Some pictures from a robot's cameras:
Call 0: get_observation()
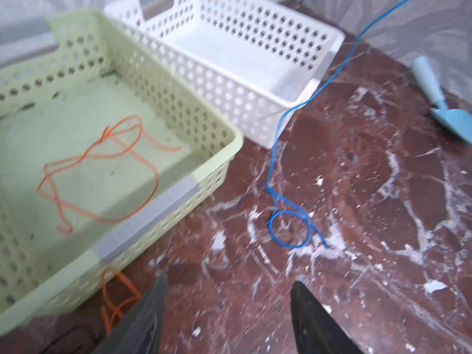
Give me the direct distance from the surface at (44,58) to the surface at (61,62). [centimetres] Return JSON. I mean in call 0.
{"estimate_cm": 1.8}
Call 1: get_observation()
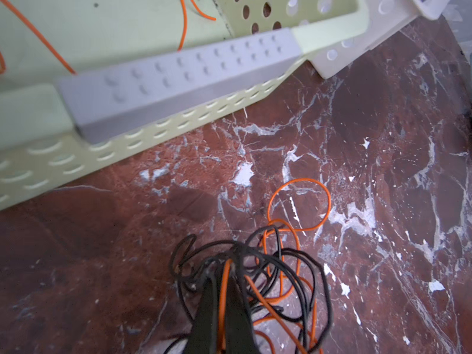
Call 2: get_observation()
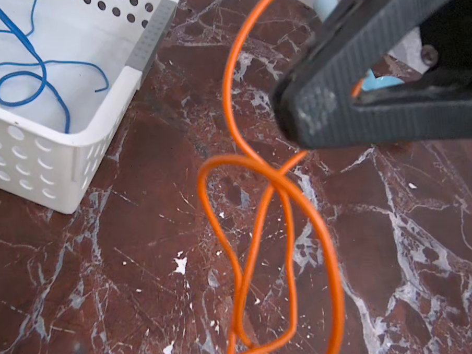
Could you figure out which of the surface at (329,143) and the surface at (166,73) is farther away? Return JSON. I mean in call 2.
{"estimate": "surface at (166,73)"}
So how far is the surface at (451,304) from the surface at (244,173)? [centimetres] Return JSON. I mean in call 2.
{"estimate_cm": 17.9}
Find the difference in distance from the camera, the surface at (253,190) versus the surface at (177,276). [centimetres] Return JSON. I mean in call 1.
{"estimate_cm": 3.9}
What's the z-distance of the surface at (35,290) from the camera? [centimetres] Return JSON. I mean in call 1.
{"estimate_cm": 9.0}
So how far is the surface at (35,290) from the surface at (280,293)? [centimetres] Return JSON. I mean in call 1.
{"estimate_cm": 13.9}
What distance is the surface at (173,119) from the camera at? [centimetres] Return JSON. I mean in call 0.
{"estimate_cm": 27.2}
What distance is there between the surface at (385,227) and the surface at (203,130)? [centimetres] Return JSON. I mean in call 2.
{"estimate_cm": 17.0}
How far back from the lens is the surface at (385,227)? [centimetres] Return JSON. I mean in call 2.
{"estimate_cm": 32.7}
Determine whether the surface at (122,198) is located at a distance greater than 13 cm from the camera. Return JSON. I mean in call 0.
{"estimate": true}
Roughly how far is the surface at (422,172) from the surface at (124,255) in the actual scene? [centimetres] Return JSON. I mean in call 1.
{"estimate_cm": 33.7}
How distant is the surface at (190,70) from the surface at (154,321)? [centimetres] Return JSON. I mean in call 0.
{"estimate_cm": 25.9}
